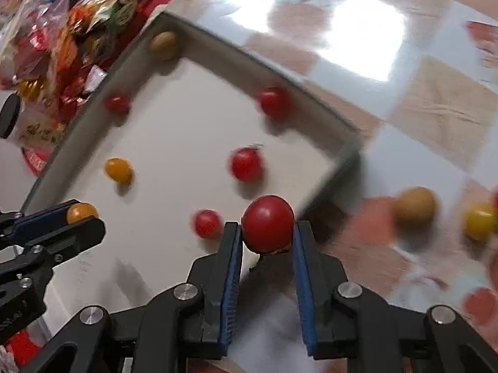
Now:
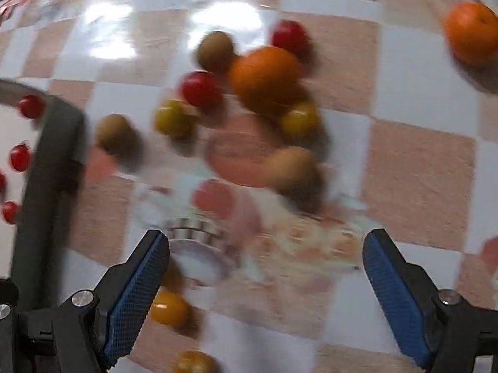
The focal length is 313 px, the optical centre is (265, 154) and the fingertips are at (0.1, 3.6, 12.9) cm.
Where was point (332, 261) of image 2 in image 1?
out of view
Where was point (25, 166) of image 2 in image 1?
[251, 178]
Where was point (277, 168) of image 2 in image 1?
out of view
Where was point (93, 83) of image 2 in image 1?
[379, 121]
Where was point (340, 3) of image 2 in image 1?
out of view
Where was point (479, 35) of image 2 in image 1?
out of view
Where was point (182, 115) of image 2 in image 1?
[492, 223]
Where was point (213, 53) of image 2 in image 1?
out of view
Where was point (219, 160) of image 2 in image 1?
out of view
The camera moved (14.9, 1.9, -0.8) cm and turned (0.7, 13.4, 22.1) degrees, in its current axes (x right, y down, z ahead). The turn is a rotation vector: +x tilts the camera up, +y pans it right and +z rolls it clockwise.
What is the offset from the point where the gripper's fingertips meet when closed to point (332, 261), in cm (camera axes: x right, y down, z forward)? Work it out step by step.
Same point in image 1: out of view, so can't triangulate
Depth by eye ~ 15.4 cm
Right of the camera ~ 3.5 cm
Down from the camera ~ 5.6 cm
From the fingertips = (right, down, depth) - fingertips = (3.5, 5.6, 15.4) - (0.1, 3.6, 12.9) = (3.4, 2.0, 2.5) cm
Between the fingers? no
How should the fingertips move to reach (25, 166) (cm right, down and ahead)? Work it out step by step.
Same point in image 1: (251, 178)
Lens distortion: too large to triangulate
Depth by eye ~ 19.8 cm
Right of the camera ~ -19.5 cm
Down from the camera ~ 1.0 cm
From the fingertips = (right, down, depth) - fingertips = (-19.5, 1.0, 19.8) - (0.1, 3.6, 12.9) = (-19.6, -2.6, 6.9) cm
Between the fingers? no
